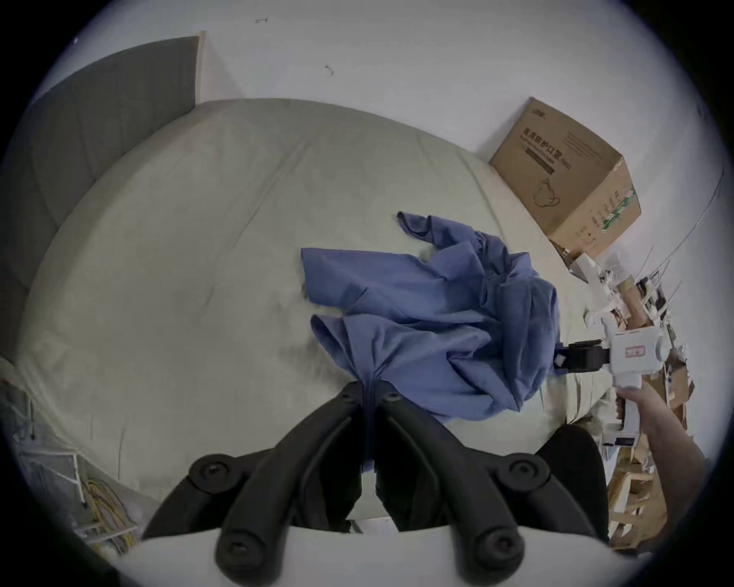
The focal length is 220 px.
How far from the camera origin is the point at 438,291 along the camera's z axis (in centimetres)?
26.9

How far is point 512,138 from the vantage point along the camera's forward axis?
30.06 inches

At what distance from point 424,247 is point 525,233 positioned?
18.34 inches

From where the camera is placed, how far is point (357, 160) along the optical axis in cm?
41.5

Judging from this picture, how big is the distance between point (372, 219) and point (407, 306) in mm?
152

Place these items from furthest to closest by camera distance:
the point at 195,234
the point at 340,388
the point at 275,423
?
the point at 195,234
the point at 340,388
the point at 275,423

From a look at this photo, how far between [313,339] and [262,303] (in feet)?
0.207

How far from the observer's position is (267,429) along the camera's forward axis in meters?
0.146

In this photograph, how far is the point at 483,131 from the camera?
0.798 meters

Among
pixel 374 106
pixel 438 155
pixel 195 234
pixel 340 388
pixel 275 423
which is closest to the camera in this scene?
pixel 275 423

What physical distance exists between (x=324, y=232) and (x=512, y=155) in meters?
1.121

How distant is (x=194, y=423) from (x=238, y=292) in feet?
0.443

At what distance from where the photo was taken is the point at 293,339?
0.194 metres

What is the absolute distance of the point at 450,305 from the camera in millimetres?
262

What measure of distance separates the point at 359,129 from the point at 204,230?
0.571m

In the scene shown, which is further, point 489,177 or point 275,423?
point 489,177

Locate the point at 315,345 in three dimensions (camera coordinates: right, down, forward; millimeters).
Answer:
(-49, 48, 197)

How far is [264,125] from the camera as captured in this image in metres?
0.425

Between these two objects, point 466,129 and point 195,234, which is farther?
point 466,129

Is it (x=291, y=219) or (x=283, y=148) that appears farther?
(x=283, y=148)

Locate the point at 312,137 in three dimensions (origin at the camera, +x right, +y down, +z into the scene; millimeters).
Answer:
(-134, -384, 430)

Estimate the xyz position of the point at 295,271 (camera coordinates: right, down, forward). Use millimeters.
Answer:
(-79, -25, 231)

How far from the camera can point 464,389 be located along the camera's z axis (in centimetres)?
20.9
